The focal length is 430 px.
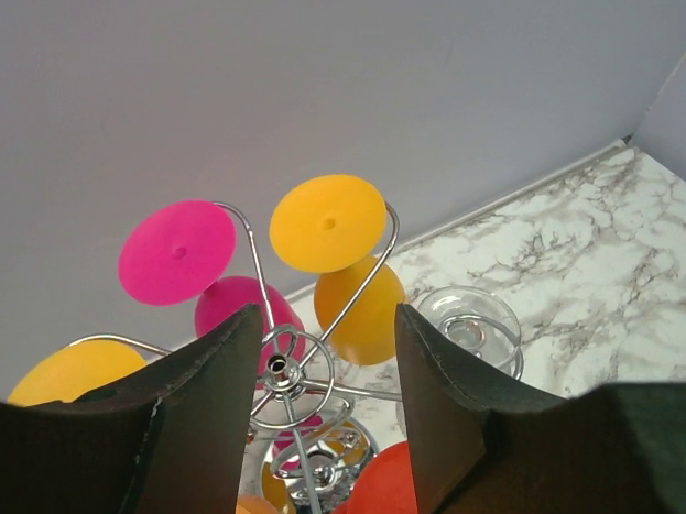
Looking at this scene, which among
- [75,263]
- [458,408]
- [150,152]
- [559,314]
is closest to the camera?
[458,408]

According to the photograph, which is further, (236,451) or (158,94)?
(158,94)

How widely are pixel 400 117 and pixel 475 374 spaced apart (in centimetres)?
42.2

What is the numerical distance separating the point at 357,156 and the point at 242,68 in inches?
6.96

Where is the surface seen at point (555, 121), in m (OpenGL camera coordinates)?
(0.326, 0.208, -0.654)

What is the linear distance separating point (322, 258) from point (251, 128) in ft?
0.620

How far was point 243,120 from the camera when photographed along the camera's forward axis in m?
0.373

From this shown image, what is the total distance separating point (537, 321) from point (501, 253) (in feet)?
0.401

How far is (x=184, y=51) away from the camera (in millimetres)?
307

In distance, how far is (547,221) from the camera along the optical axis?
0.710m

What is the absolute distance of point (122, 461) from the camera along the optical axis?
58 mm

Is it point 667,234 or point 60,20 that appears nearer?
point 60,20

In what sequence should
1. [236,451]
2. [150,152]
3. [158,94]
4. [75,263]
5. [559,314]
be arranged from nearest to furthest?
[236,451]
[158,94]
[150,152]
[75,263]
[559,314]

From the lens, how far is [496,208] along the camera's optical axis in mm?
729

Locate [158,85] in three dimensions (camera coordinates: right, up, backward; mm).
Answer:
(-135, 126, -316)

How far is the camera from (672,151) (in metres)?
0.793

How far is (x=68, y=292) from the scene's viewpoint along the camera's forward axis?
42.9 cm

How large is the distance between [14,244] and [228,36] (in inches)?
9.78

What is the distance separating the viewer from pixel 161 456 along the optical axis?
6.9 centimetres

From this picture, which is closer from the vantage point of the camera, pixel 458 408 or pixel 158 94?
pixel 458 408

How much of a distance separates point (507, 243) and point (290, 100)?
0.449m

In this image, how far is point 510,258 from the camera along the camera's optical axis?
0.670 m

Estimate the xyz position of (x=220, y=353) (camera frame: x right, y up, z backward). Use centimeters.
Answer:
(-2.9, -2.3, -10.1)
